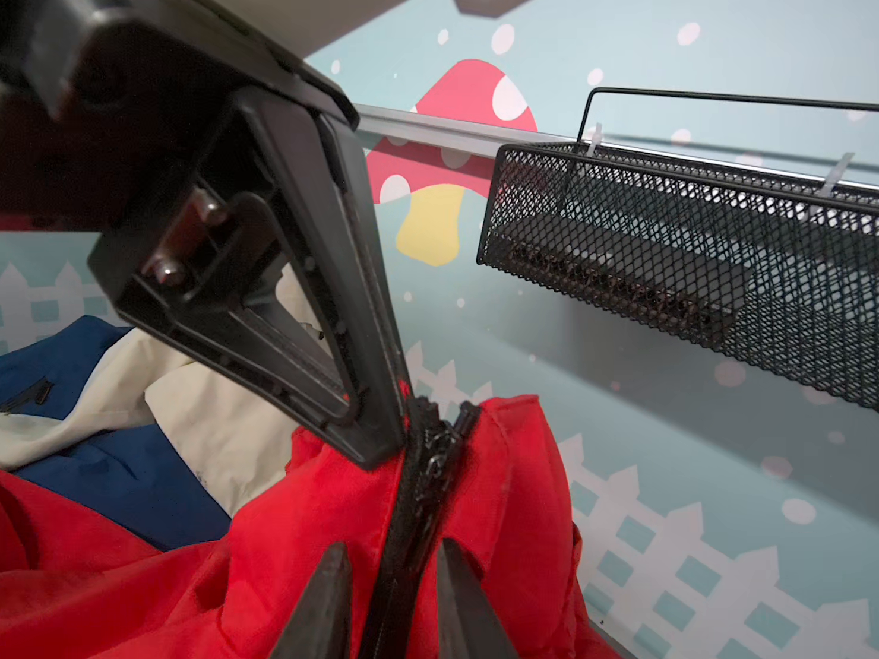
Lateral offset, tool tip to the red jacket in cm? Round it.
Left by 20 cm.
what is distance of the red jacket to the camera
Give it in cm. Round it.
21 cm.
